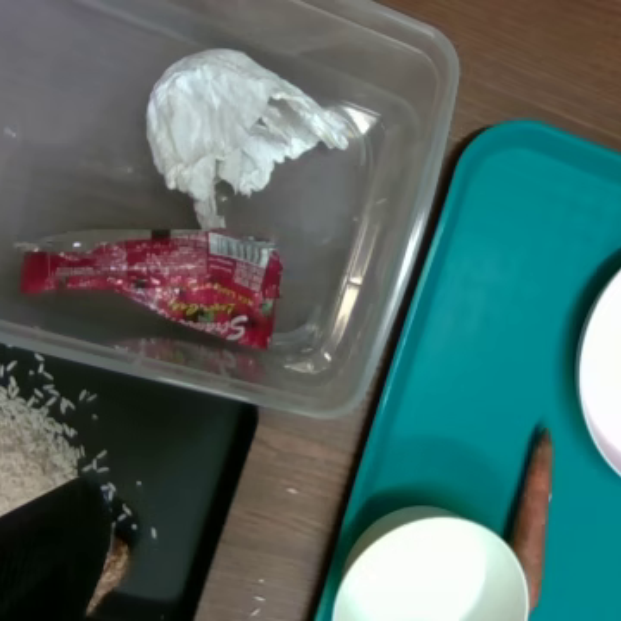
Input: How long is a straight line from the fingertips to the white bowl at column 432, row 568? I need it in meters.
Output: My estimate: 0.310 m.
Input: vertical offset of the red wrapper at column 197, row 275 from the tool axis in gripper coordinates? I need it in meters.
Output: Go 0.047 m down.
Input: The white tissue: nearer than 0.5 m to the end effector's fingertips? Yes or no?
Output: Yes
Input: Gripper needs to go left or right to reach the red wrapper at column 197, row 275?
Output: My answer: left.
